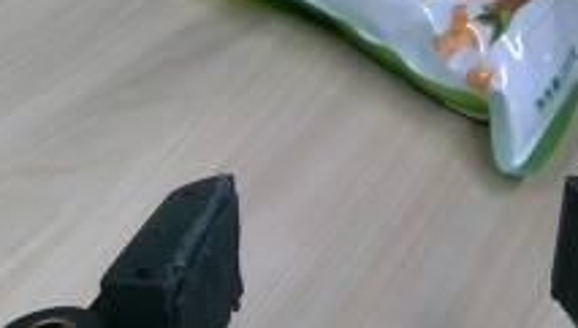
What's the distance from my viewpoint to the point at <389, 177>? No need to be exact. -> 0.21 meters
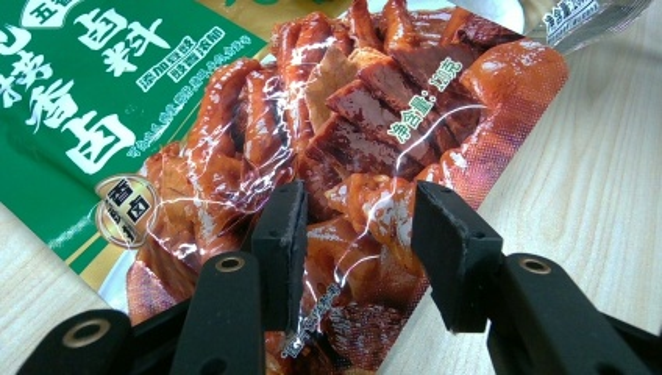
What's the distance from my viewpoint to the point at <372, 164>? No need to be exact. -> 0.10 meters
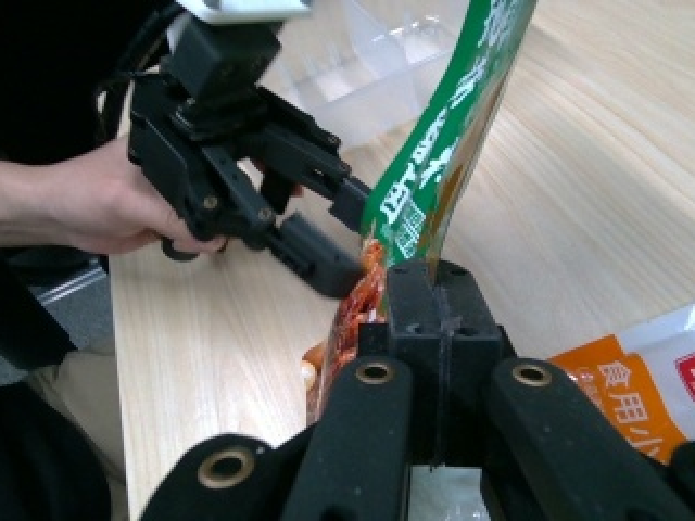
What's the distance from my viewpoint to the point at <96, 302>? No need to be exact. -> 1.29 meters
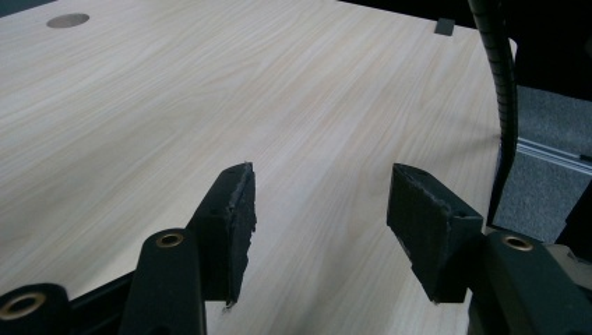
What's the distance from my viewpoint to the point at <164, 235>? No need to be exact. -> 0.07 meters
